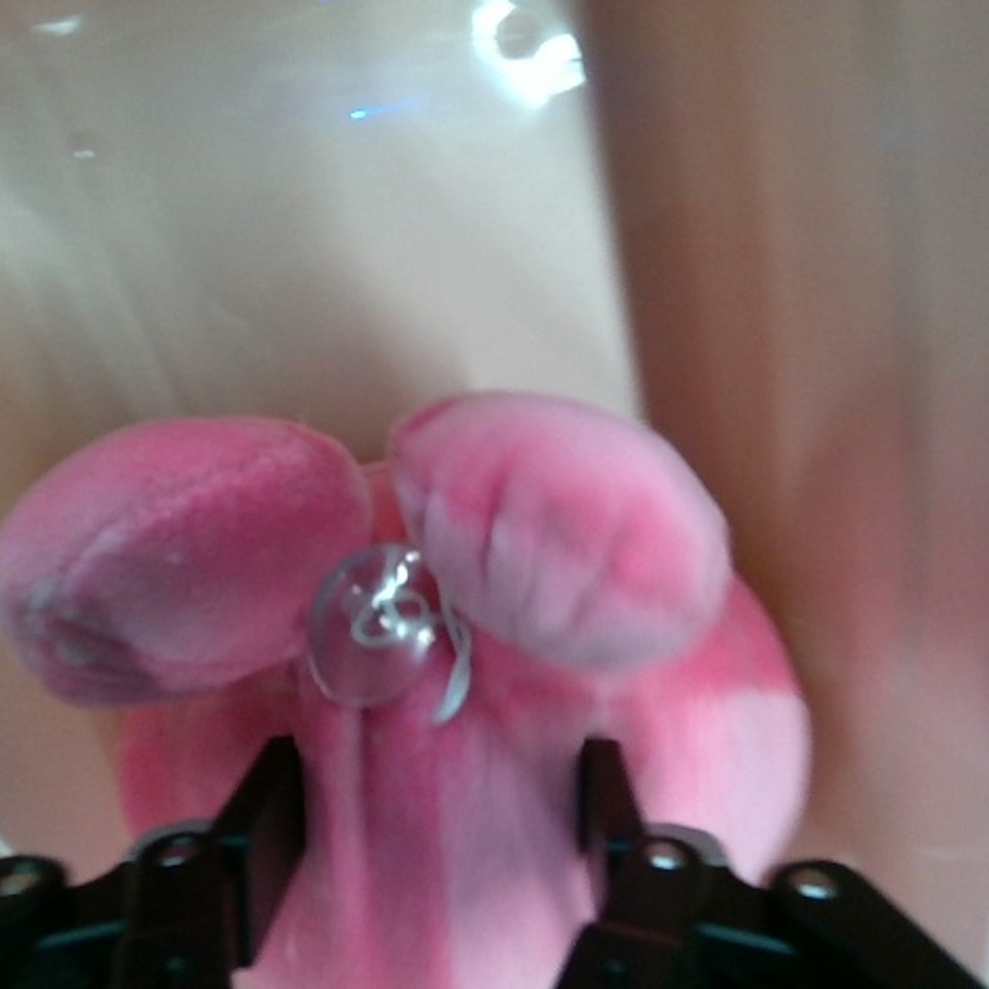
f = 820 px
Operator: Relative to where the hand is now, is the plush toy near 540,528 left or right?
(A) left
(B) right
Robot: B
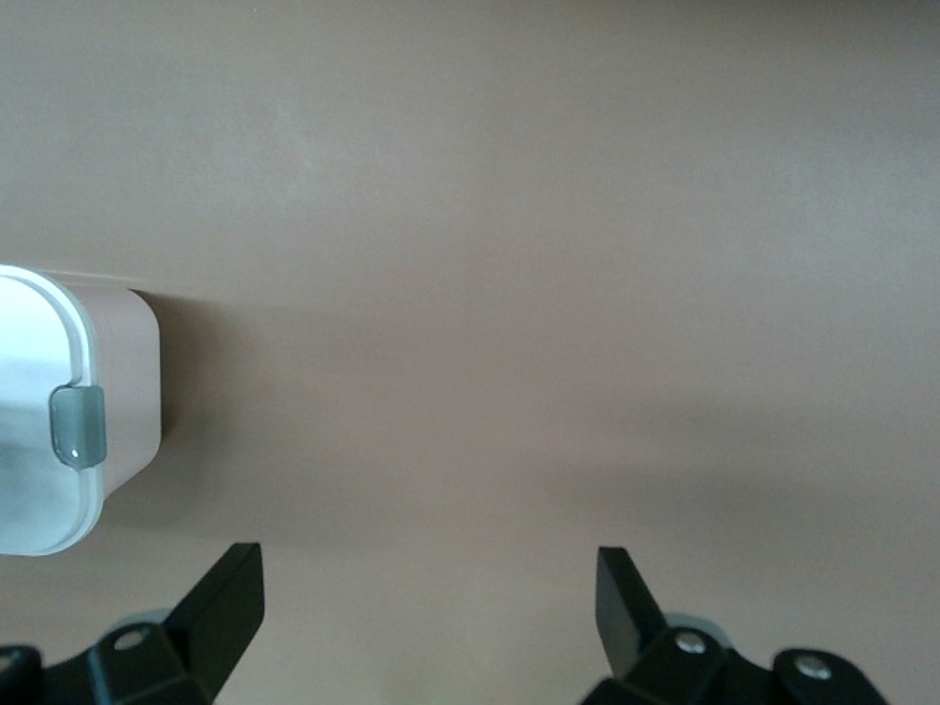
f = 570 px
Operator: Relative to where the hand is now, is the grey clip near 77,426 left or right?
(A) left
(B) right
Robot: A
